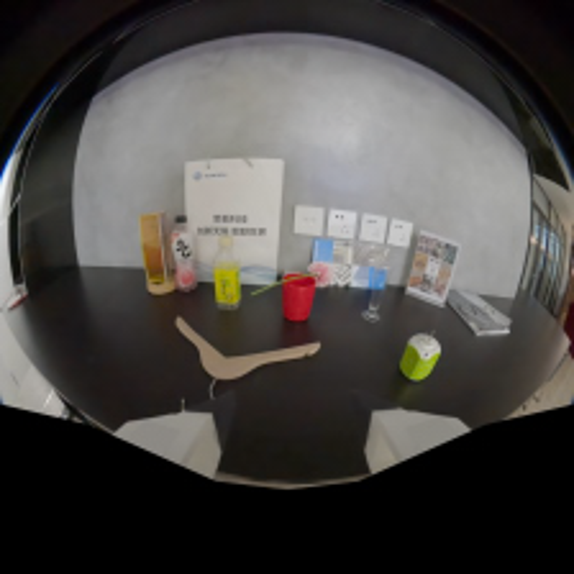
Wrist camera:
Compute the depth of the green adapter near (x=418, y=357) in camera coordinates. 0.308 metres
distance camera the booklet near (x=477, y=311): 0.569 metres
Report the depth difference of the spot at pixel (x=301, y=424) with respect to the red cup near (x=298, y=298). -0.193 metres
